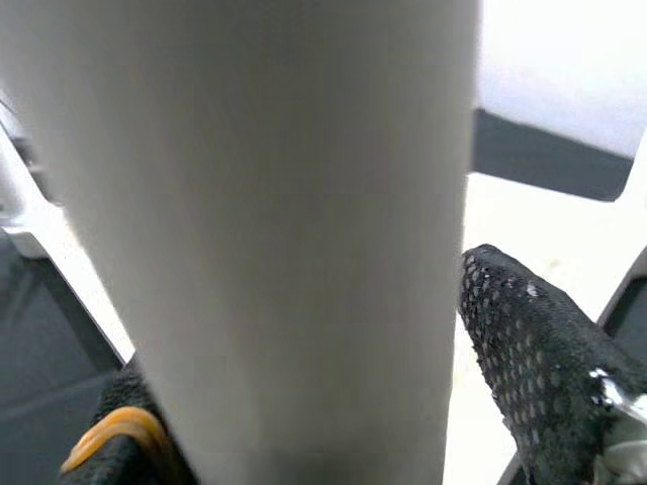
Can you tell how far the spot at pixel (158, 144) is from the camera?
The estimated depth of the spot at pixel (158, 144) from the camera is 5.0 cm.
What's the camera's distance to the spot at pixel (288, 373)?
The spot at pixel (288, 373) sits 6.2 cm from the camera.
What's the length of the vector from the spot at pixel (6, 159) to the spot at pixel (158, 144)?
Straight-line distance, the spot at pixel (6, 159) to the spot at pixel (158, 144): 43.7 cm.
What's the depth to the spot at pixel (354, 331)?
Seen from the camera, the spot at pixel (354, 331) lies at a depth of 6.0 cm.
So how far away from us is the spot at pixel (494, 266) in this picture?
Looking through the camera, the spot at pixel (494, 266) is about 8.6 cm away.
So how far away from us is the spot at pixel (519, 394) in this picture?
The depth of the spot at pixel (519, 394) is 7.0 cm.
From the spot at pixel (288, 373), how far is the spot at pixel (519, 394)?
The straight-line distance between the spot at pixel (288, 373) and the spot at pixel (519, 394) is 4.0 cm.
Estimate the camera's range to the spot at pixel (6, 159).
Seen from the camera, the spot at pixel (6, 159) lies at a depth of 38.2 cm.
